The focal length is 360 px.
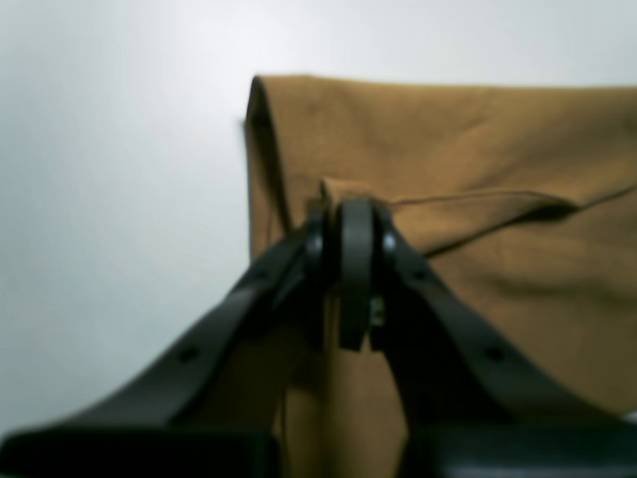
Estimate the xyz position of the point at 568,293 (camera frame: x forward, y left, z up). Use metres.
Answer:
(0.188, -0.138, -0.030)

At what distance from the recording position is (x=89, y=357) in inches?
5.08

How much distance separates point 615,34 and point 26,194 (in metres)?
0.32

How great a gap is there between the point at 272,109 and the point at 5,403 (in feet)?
0.45

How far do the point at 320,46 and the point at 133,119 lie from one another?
83 mm

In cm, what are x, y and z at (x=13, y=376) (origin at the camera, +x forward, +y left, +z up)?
(12.3, 9.9, -4.5)

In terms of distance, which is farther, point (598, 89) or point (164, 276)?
point (598, 89)

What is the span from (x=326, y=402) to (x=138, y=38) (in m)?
0.16

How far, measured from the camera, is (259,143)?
0.492 ft

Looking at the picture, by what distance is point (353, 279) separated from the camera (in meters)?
0.10

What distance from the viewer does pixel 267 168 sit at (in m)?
0.15

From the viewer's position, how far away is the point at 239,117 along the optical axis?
14.7 centimetres

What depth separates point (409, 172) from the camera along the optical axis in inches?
6.39

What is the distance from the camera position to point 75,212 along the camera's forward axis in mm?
129

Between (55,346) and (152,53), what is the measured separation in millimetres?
108

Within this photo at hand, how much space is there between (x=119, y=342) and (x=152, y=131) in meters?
0.08

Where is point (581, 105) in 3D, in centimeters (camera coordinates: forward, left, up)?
(19.6, -15.1, 7.7)

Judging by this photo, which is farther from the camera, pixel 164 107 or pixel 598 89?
pixel 598 89

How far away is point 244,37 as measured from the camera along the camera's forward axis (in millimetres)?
149

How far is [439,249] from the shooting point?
0.544 ft
